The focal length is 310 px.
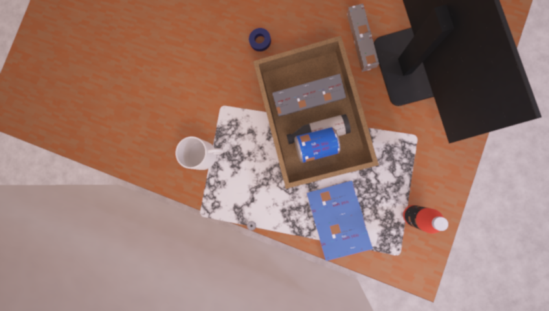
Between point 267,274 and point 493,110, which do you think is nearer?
point 493,110

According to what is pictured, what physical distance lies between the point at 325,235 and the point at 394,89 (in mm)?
475

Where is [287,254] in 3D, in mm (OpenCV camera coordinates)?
(72, 565, 1772)

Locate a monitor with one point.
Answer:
(458, 66)

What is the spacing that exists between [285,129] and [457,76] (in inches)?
18.19

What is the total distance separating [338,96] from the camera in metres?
0.872

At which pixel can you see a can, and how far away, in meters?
(317, 144), 0.809 meters

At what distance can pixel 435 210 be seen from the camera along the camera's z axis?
0.751 meters

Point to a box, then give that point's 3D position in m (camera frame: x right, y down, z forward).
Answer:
(362, 37), at (0.259, -0.344, 0.906)

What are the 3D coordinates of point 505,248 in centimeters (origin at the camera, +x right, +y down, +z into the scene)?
(127.5, 51.2, 170.5)

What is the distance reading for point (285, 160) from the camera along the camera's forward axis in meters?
0.936

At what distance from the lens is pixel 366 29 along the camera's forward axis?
90.8cm

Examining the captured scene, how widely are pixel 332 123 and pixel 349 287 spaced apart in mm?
1045

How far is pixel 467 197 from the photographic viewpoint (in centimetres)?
87.4

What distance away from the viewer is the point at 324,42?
881 millimetres

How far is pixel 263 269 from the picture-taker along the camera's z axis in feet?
4.484

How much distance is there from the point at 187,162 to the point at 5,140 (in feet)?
6.423

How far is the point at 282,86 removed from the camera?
0.958 meters

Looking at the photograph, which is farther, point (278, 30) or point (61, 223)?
point (61, 223)

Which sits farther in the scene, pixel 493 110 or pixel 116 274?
pixel 116 274
